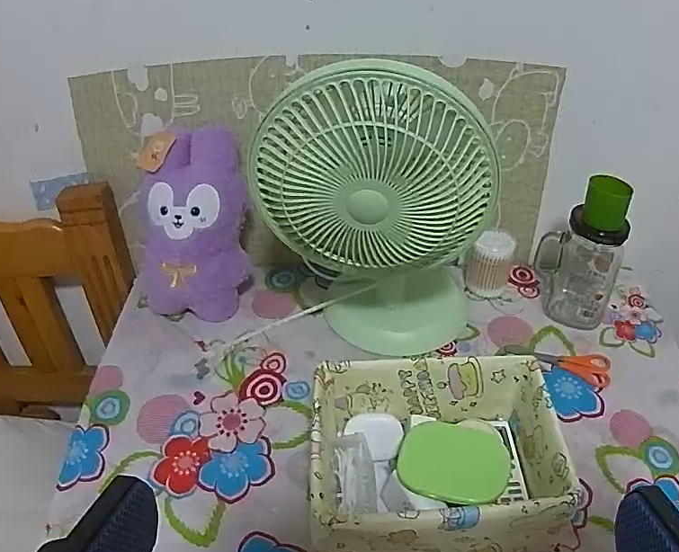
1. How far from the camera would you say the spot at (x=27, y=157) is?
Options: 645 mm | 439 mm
645 mm
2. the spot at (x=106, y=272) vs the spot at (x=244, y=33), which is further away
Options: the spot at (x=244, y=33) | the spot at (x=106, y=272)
the spot at (x=106, y=272)
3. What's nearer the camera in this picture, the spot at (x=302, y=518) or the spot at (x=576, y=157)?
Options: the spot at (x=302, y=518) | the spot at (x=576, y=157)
the spot at (x=302, y=518)
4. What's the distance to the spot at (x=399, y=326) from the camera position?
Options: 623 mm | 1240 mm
623 mm
